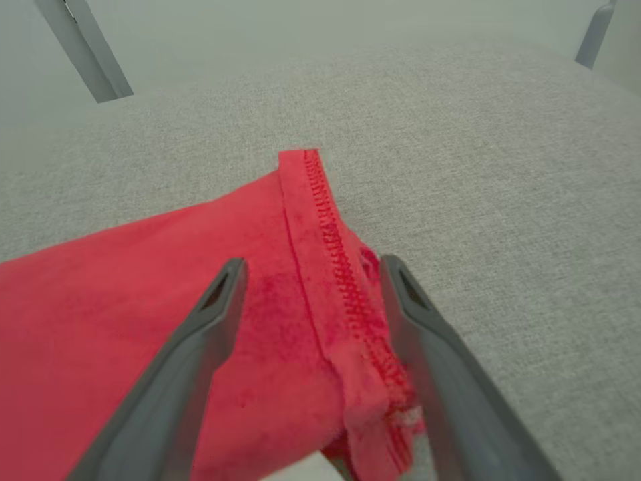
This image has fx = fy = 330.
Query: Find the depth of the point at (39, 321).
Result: 131 mm
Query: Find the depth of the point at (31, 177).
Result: 220 mm
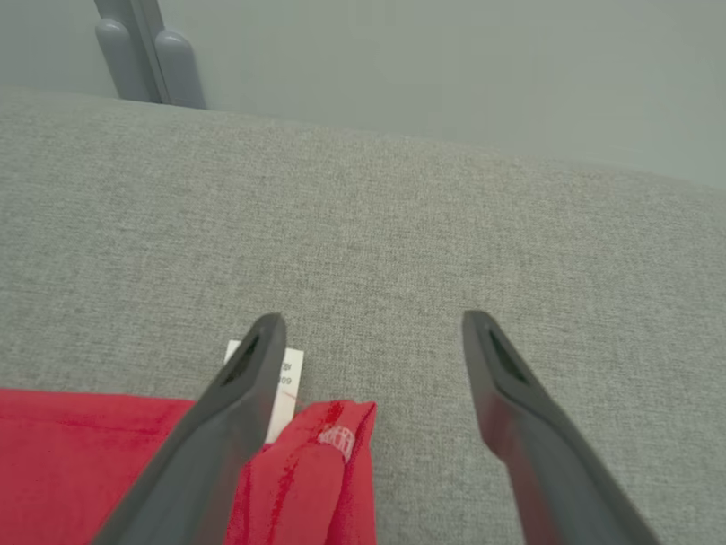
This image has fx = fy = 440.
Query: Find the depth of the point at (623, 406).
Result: 176 mm
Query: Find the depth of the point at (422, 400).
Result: 164 mm
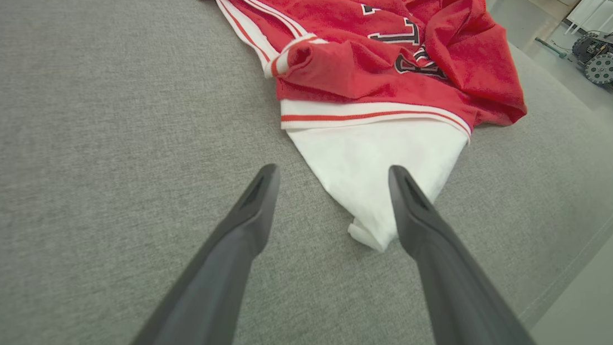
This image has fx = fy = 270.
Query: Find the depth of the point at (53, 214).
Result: 120 mm
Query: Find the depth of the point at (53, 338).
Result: 101 mm
